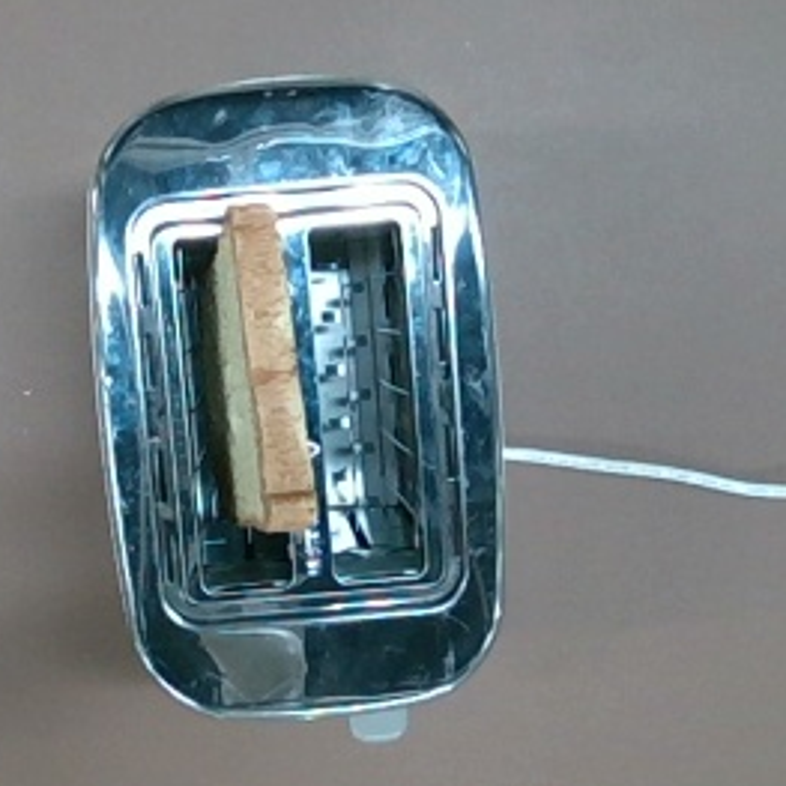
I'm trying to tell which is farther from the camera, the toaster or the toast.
The toaster
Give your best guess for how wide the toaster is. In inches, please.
6.1 inches
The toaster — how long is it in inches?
9.8 inches
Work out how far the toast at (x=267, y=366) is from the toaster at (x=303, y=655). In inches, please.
5.8 inches
